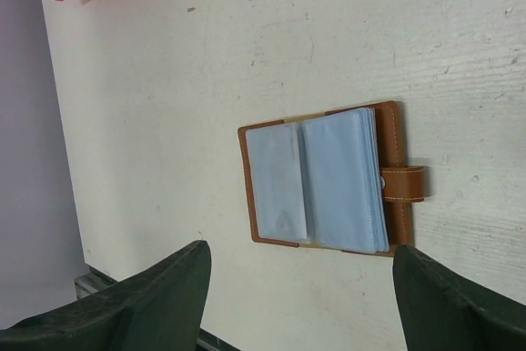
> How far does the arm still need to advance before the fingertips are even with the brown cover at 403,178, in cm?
8.5 cm
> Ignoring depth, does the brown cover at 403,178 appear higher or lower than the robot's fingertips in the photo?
higher
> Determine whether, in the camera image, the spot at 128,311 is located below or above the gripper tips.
below
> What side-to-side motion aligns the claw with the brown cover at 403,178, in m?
right 0.062 m
